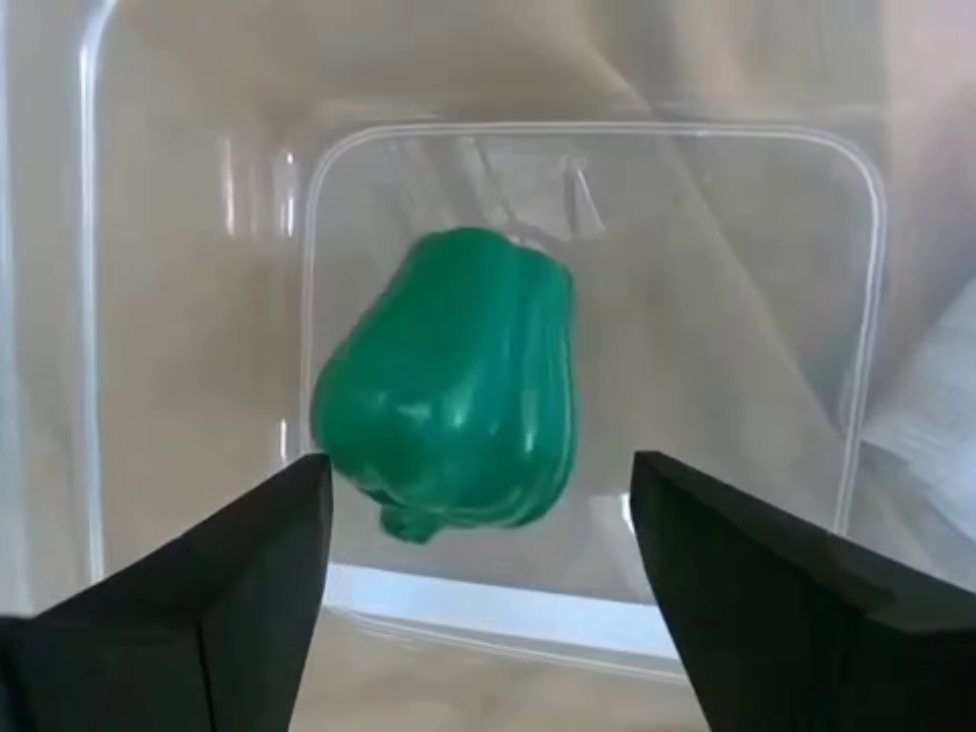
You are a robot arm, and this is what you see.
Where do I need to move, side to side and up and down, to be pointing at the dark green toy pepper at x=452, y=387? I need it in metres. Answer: left by 0.006, then up by 0.013
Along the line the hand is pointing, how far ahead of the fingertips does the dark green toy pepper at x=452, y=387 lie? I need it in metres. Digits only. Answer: 0.008
